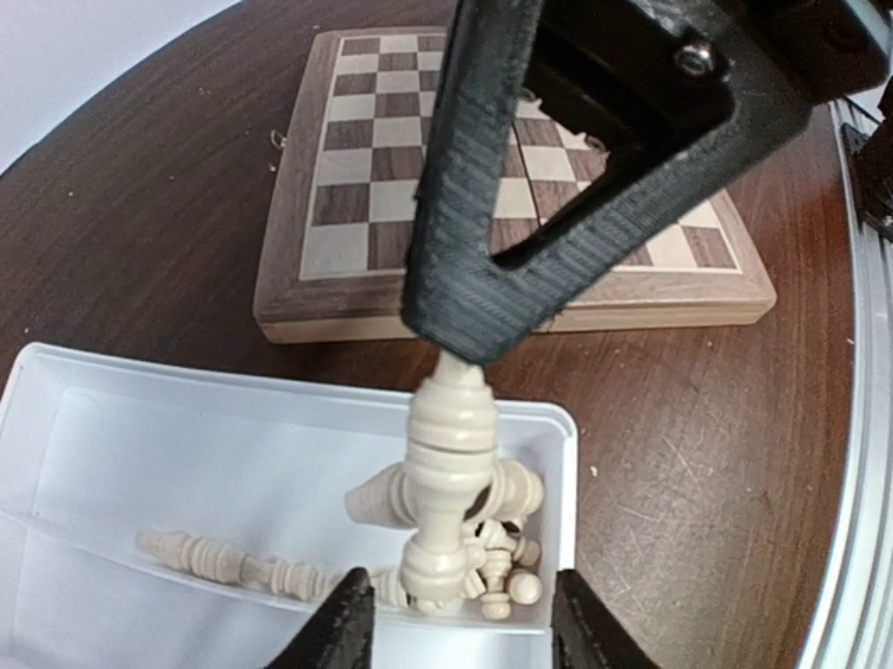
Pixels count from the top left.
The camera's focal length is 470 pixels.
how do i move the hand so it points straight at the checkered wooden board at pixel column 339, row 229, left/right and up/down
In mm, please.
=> left by 64 millimeters, up by 48 millimeters
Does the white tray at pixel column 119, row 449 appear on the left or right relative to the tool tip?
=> left
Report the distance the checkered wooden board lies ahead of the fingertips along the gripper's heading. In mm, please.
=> 170 millimeters
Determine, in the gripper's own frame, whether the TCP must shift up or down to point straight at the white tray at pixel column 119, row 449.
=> down
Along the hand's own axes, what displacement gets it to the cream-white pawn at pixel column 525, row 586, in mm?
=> right by 23 millimeters, down by 58 millimeters, forward by 45 millimeters
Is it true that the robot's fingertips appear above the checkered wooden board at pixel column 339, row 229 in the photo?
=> no
